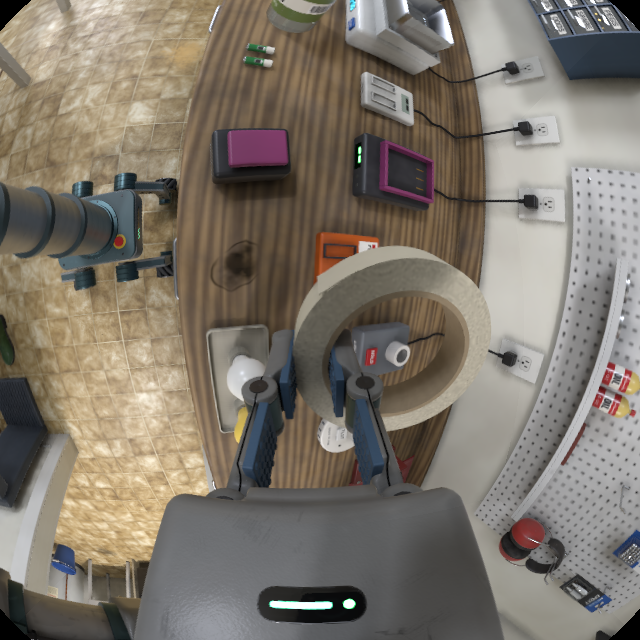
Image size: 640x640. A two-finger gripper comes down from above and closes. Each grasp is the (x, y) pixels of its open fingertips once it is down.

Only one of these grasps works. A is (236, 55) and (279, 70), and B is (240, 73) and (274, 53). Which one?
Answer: A

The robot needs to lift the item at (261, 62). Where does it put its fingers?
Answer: [[238, 62], [275, 66]]

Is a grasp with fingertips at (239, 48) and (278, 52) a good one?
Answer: Yes

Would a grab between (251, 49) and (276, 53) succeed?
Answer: No

